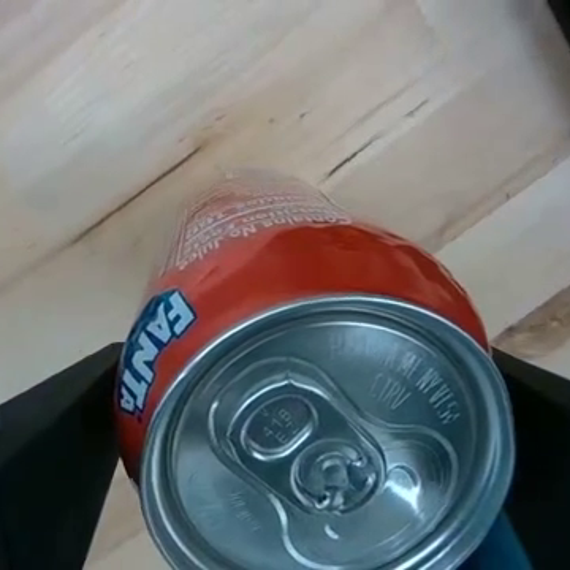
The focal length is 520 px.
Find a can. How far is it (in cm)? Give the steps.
Position in the image: (314, 401)
Endpoints: (119, 370), (497, 370)
Span in pixels = 497 − 119 = 378 px
True span ≈ 5.7 cm
Distance = focal length × true span ÷ span in pixels = 520 × 5.7 ÷ 378 = 7.8 cm
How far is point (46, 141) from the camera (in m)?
0.176
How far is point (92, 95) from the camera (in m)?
0.173
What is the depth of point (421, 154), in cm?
18.8
